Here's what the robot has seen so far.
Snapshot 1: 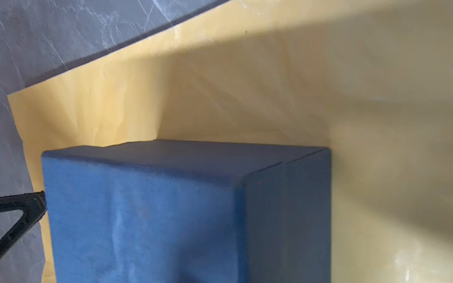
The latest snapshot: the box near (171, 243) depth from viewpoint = 10.2 cm
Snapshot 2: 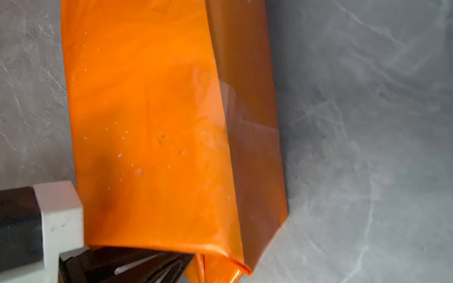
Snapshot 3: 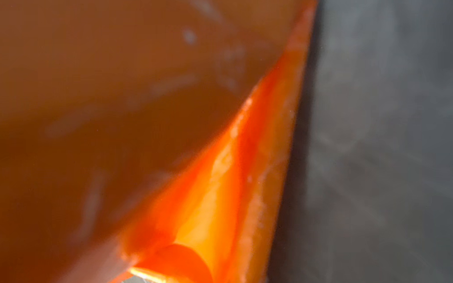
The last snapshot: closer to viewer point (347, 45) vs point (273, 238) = point (347, 45)
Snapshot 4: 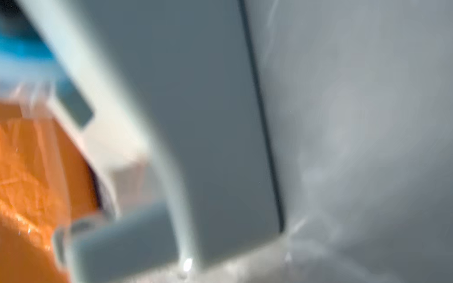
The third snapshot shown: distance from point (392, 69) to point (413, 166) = 1.2 cm
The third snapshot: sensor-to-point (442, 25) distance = 3.2 cm
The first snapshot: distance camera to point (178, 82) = 19.5 cm
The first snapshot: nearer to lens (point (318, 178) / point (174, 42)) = point (318, 178)
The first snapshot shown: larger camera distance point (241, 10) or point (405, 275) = point (241, 10)
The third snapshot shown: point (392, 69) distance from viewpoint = 3.7 cm
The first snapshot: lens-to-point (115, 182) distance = 11.9 cm
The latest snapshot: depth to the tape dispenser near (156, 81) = 5.7 cm
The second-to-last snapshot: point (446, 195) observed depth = 3.7 cm
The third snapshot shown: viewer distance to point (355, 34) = 4.0 cm
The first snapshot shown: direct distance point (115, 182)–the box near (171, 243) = 3.5 cm
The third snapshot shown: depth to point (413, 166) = 3.9 cm
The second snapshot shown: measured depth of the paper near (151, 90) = 17.1 cm
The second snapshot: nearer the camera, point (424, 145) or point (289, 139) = point (424, 145)
